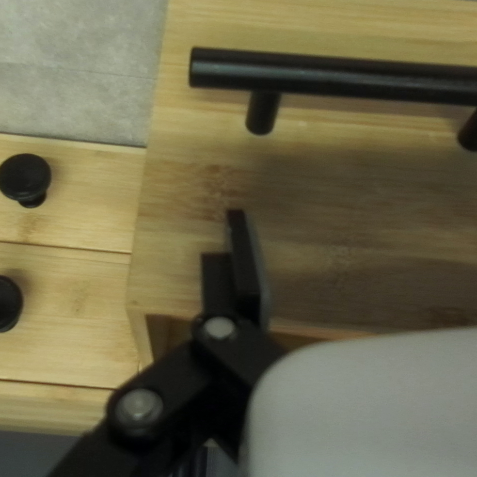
1. Turning the camera which way, right or left, would fail to move the round black knob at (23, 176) toward the centre of the frame?
a. left
b. right
b
2. If you kept only the pixel columns with index above width / 2, would the round black knob still be visible?
a. yes
b. no
b
